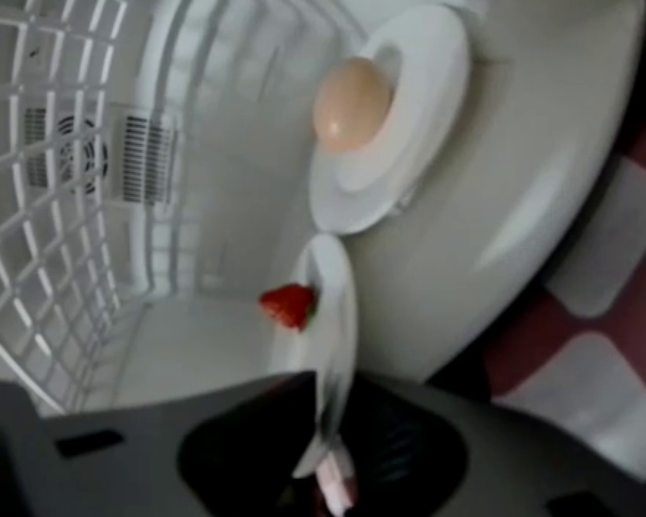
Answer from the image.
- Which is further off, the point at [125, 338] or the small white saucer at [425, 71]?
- the point at [125, 338]
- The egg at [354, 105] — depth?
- 10.5 cm
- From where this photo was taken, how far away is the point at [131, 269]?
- 22.8 cm
